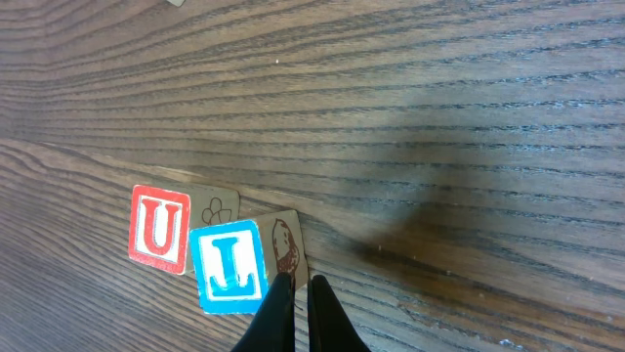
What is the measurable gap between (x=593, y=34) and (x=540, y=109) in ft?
0.08

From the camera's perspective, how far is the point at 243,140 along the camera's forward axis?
0.14 meters

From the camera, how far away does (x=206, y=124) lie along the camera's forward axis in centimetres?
15.0

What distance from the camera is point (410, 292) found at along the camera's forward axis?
0.369ft

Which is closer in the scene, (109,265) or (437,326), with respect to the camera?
(437,326)

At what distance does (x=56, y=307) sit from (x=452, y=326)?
0.739 feet

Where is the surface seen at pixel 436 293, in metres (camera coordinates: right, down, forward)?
(0.044, 0.041, 0.109)

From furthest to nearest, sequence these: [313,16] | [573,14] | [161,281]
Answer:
1. [161,281]
2. [313,16]
3. [573,14]

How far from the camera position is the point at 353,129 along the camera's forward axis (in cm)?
12.2

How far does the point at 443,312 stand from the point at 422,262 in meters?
0.02

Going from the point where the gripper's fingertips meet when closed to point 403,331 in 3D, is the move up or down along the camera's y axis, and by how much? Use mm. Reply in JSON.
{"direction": "down", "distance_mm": 22}

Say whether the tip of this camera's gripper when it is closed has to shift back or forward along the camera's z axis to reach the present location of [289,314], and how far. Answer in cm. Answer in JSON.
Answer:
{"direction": "back", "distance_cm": 2.5}

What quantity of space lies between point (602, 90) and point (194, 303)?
0.575 feet

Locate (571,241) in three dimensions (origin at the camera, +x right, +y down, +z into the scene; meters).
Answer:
(0.079, 0.020, 0.094)

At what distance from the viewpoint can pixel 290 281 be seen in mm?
87

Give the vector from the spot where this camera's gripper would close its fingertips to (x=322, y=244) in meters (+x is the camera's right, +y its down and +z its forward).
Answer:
(0.005, -0.007, 0.031)

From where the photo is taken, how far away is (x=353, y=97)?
0.400 ft

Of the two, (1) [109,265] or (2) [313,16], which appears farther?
(1) [109,265]

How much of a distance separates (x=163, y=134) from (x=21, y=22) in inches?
6.01

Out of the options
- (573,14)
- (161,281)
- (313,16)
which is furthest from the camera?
(161,281)

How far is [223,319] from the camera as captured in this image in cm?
14.4

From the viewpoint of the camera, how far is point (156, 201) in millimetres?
120

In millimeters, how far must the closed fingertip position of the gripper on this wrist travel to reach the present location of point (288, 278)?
11

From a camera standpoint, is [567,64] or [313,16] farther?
[313,16]

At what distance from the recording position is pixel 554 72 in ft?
0.32

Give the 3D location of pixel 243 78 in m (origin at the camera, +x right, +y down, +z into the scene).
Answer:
(-0.030, -0.043, 0.142)

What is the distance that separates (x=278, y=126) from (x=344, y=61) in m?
0.04
